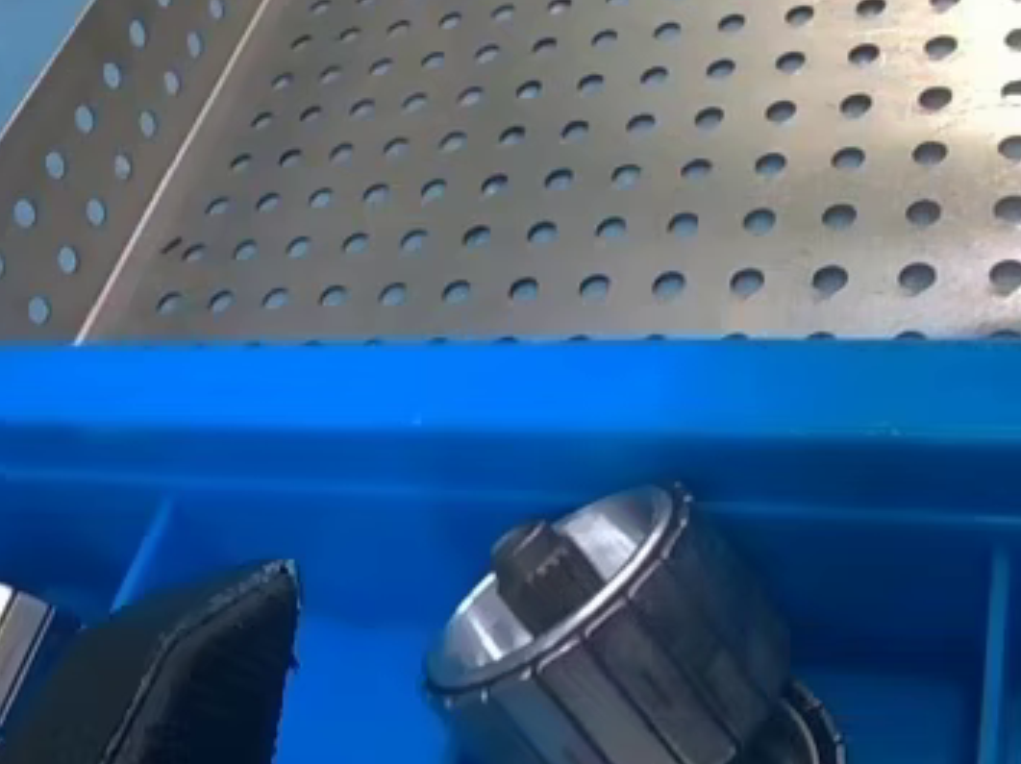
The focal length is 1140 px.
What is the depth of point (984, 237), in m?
0.20
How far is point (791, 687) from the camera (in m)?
0.13
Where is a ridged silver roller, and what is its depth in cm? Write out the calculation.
Location: (612, 664)
Edge pixels: (474, 760), (734, 560)
Apparent size = sqrt((734 - 474)^2 + (760 - 560)^2) = 328 px
True size: about 3.4 cm
Distance = focal length * true size / apparent size = 1140 * 3.4 / 328 = 11.8 cm
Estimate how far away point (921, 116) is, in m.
0.21
